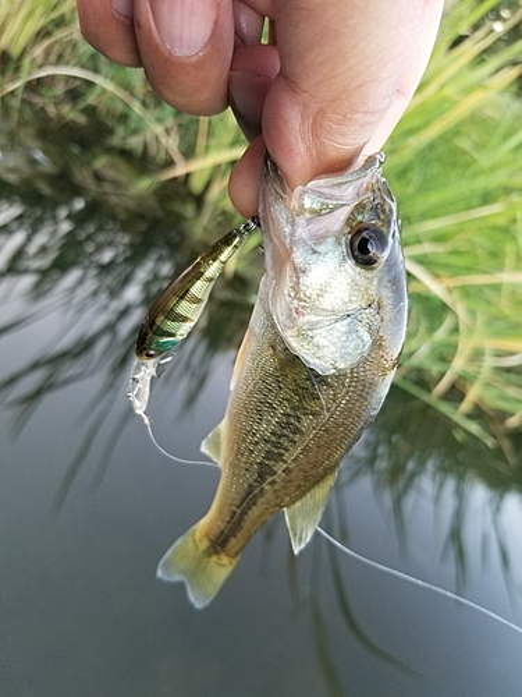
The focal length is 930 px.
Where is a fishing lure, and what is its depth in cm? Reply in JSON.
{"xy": [180, 314], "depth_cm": 24.2}
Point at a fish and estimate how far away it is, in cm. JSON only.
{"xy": [304, 367], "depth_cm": 26.6}
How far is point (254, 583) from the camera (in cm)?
36.0
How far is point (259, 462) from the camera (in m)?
0.283
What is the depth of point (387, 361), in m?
0.262
